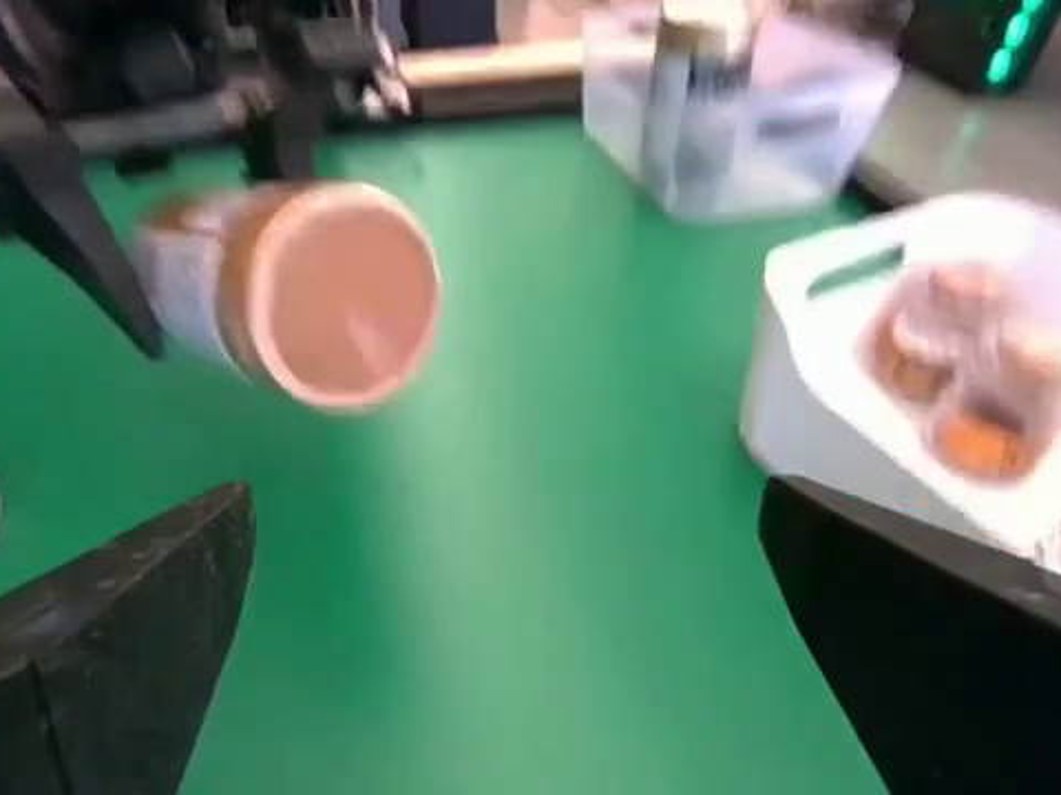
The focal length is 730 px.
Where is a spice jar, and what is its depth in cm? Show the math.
Location: (1004, 409)
Edge pixels: (969, 473), (1052, 332)
Size in the image = √((1052 - 969)² + (473 - 332)²) = 164 px
Real size ≈ 6.1 cm
Depth = focal length × real size / size in the image = 730 × 6.1 / 164 = 27.2 cm
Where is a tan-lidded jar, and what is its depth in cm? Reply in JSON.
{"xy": [288, 268], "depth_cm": 17.6}
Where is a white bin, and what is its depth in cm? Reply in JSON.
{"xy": [794, 122], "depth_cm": 43.9}
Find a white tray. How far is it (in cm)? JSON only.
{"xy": [827, 429], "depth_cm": 26.0}
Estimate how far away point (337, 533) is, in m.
0.290
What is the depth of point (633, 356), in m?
0.367
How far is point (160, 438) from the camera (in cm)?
33.3
